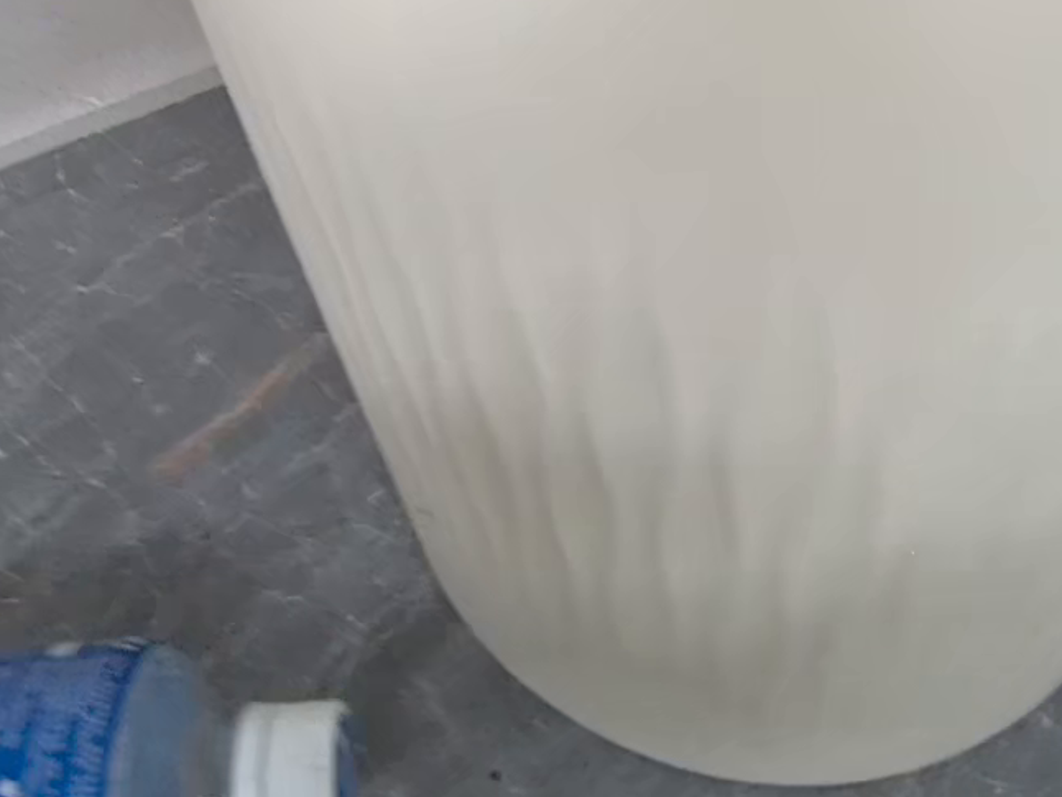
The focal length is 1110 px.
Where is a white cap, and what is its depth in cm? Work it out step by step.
Pixel: (291, 738)
Opposite edges: (231, 787), (352, 780)
Apparent size = √((352 − 231)² + (787 − 780)²) = 121 px
Actual size ≈ 2.5 cm
Depth = focal length × actual size ÷ apparent size = 1110 × 2.5 ÷ 121 = 22.9 cm
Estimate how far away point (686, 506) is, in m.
0.173
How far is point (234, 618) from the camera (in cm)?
31.0
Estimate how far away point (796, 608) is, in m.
0.191
